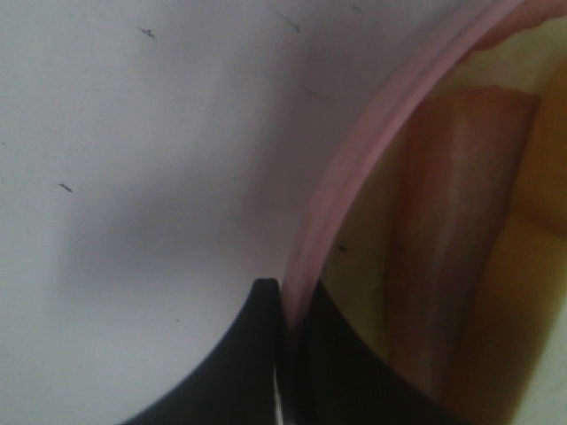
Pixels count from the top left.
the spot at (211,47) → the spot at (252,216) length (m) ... 0.059
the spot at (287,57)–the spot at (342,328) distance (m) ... 0.091
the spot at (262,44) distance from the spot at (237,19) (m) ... 0.011
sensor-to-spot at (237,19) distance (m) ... 0.137
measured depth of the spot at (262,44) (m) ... 0.142
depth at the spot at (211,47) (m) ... 0.138
